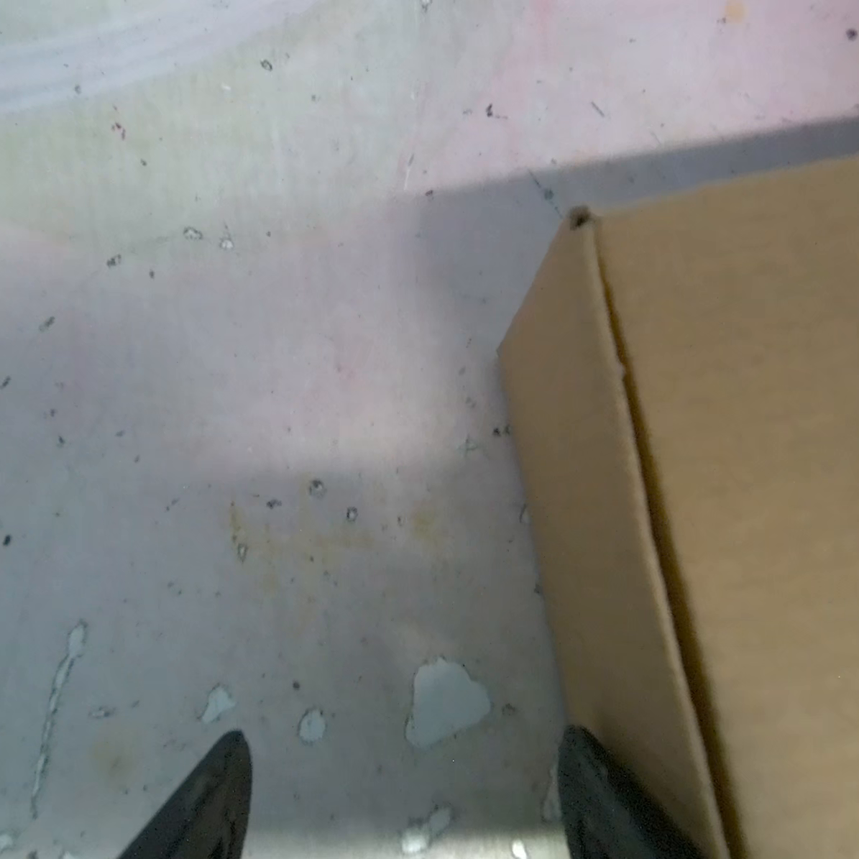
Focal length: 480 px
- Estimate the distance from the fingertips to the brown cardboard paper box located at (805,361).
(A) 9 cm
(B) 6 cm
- A
